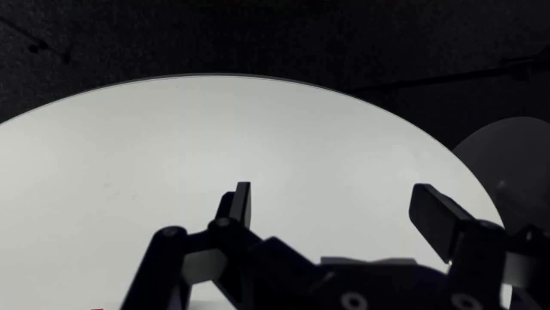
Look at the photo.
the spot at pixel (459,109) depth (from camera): 136 cm
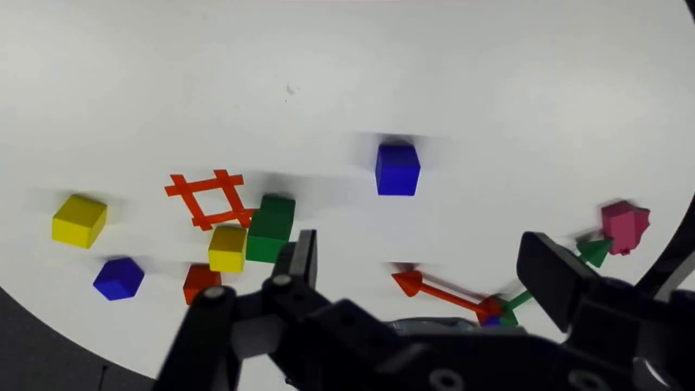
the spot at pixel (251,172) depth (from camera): 54 cm
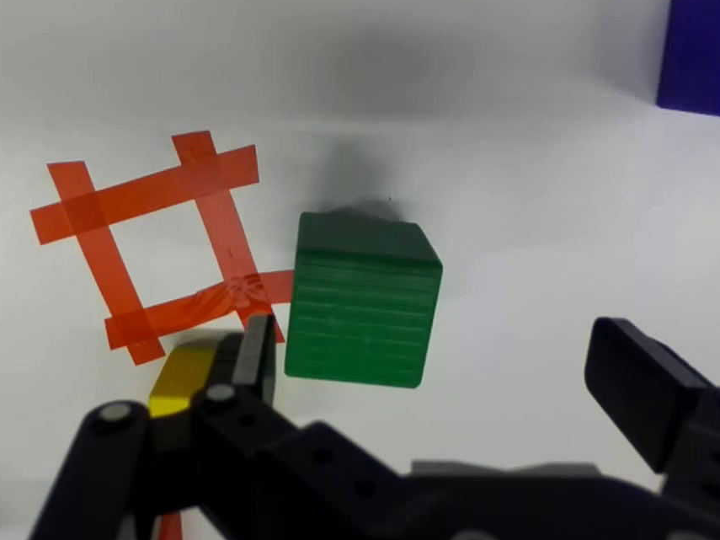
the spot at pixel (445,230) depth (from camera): 31 cm
